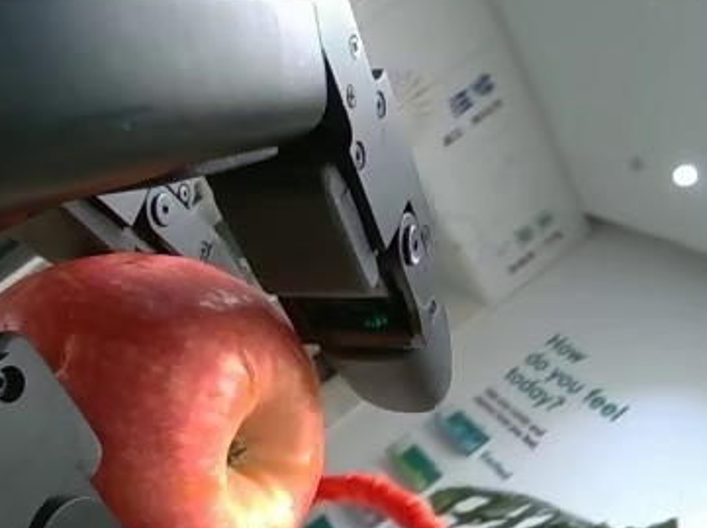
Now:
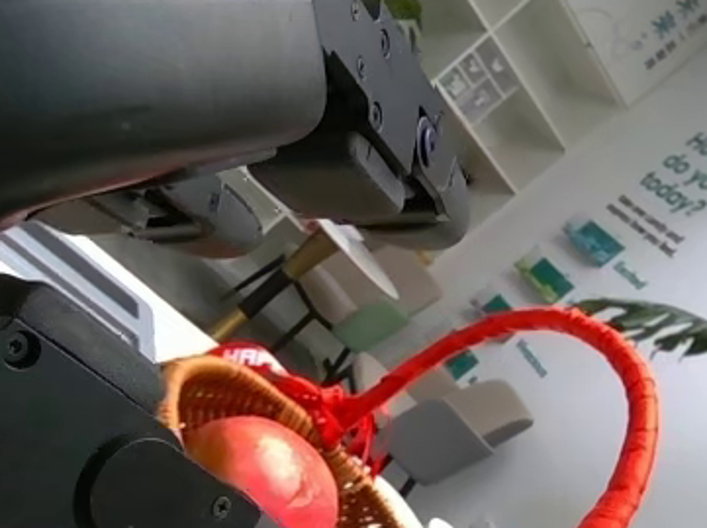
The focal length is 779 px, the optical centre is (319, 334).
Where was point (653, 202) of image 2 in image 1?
[516, 396]
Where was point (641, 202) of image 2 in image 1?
[506, 395]
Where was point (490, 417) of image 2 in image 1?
out of view
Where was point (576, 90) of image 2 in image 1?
[447, 288]
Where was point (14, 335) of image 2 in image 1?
on the gripper
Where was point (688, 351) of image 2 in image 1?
out of view
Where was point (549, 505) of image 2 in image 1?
out of view
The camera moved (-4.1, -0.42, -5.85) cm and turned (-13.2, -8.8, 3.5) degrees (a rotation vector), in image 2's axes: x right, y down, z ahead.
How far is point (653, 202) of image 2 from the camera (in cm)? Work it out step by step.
In image 1: (516, 396)
Lens distortion: small
Corrected for the turn = (516, 396) rotated by (13.2, 8.8, -3.5) degrees = (651, 197)
Shift in y = 197 - 202 = -5 px, too small to triangulate
Depth by eye ≈ 346.0 cm
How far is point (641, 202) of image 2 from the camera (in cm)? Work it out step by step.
In image 1: (506, 395)
Lens distortion: small
Corrected for the turn = (506, 395) rotated by (13.2, 8.8, -3.5) degrees = (640, 197)
Shift in y = 197 - 202 = -5 px, too small to triangulate
Depth by eye ≈ 350.0 cm
